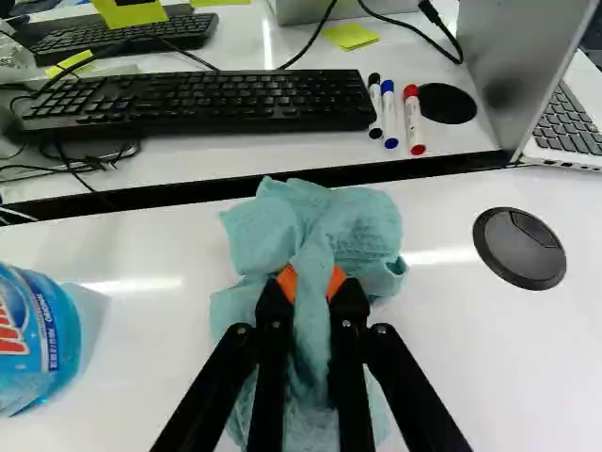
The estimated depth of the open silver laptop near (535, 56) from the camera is 19.6 cm.
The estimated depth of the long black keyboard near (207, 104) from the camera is 26.8 cm.
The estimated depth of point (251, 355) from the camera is 12.1 cm.
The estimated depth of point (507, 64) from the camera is 24.4 cm.
